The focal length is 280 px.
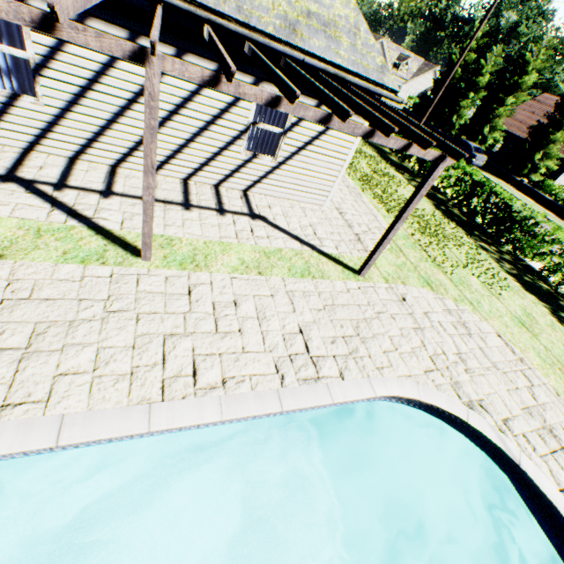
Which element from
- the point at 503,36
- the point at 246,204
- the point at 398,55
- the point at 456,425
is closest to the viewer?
the point at 456,425

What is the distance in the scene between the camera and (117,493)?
476 cm

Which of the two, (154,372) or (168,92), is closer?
(154,372)

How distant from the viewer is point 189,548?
4629 mm

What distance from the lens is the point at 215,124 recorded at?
21.6 feet

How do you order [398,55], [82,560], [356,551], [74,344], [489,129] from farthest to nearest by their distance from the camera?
[398,55] > [489,129] > [356,551] > [82,560] > [74,344]

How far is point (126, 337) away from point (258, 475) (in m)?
4.04

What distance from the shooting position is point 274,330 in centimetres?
486

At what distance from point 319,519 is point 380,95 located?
9.34 metres

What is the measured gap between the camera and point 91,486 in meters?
4.36

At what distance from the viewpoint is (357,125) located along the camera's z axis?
423 centimetres

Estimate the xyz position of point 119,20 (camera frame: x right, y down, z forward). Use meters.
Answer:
(-2.88, -4.62, 4.99)

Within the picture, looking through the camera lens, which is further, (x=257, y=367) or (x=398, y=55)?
(x=398, y=55)

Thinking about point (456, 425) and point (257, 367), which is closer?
point (257, 367)

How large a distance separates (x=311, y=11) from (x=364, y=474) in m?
10.3

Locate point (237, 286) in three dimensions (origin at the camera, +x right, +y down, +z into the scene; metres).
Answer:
(-0.83, 0.09, 5.29)

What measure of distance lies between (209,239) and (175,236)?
26.3 inches

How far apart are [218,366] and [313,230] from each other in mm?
4904

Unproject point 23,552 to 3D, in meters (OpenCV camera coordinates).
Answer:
(-3.63, 3.80, 3.96)

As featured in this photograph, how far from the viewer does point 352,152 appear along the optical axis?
26.1 feet

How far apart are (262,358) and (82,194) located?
4.87 m

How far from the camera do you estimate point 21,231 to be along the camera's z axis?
4.54 meters

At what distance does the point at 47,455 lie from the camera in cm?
310
